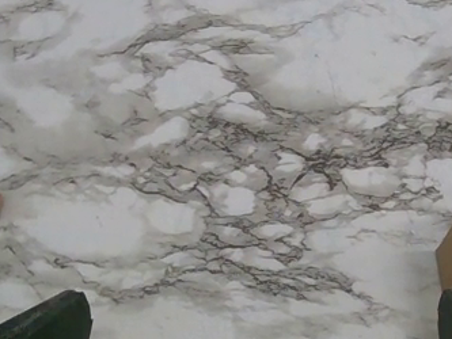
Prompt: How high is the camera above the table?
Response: The camera is at 35 centimetres.

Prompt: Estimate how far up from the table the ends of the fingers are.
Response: The tips are 21 centimetres up.

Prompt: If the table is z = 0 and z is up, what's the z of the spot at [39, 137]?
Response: It's 0 centimetres up.

